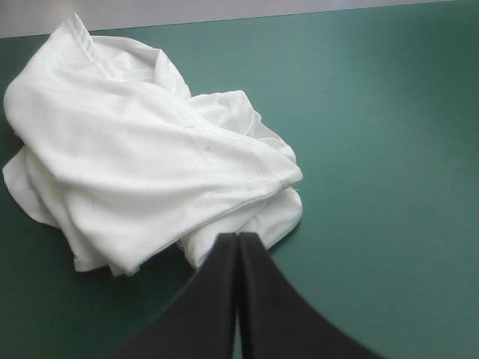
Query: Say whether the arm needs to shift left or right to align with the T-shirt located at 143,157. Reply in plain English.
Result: In the photo, the T-shirt located at 143,157 is found to the left of the gripper.
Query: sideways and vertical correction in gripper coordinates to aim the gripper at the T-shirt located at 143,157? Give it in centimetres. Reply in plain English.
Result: To line the gripper up with the T-shirt located at 143,157 in its own frame, it should move 7.4 centimetres left and 2.9 centimetres down.
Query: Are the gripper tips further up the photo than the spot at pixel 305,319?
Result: Yes.
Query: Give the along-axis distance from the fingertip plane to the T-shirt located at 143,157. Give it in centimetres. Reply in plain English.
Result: In the pointing direction, the distance still to close between the jaws and the T-shirt located at 143,157 is 17.5 centimetres.
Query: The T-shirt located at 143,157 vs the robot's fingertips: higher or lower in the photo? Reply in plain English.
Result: In the photo, the T-shirt located at 143,157 appears higher than the robot's fingertips.
